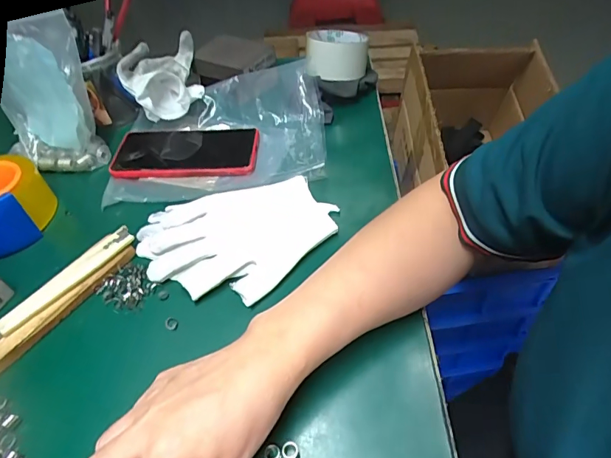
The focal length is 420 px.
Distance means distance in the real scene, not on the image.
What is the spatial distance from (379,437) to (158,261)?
0.24 metres

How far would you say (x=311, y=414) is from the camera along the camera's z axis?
0.951 feet

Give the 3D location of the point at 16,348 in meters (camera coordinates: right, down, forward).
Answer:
(-0.230, 0.095, 0.334)

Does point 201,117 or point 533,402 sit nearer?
point 533,402

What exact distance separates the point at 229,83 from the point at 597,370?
1.557 feet

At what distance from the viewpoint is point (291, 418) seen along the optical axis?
28.9cm

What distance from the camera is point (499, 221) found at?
283mm

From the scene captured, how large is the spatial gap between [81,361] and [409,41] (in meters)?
2.26

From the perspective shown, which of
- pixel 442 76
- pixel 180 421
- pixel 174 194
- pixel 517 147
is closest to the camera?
pixel 180 421

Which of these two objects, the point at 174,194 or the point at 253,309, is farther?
the point at 174,194

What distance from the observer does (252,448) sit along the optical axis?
9.71 inches

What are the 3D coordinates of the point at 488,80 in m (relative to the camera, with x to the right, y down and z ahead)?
(0.303, -0.247, 0.696)

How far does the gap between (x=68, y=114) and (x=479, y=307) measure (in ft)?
2.14

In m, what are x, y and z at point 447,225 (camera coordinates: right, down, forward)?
(0.105, -0.002, 0.310)

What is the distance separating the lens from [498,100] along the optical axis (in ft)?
2.44

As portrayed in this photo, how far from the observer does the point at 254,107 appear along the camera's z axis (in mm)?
526

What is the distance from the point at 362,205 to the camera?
23.30 inches

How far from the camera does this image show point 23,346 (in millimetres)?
337

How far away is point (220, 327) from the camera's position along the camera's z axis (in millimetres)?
339

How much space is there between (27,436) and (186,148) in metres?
0.36

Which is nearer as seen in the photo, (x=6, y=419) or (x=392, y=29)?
(x=6, y=419)

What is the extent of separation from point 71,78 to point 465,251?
443 millimetres

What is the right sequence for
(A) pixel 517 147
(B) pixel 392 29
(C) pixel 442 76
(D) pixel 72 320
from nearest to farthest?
1. (A) pixel 517 147
2. (D) pixel 72 320
3. (C) pixel 442 76
4. (B) pixel 392 29
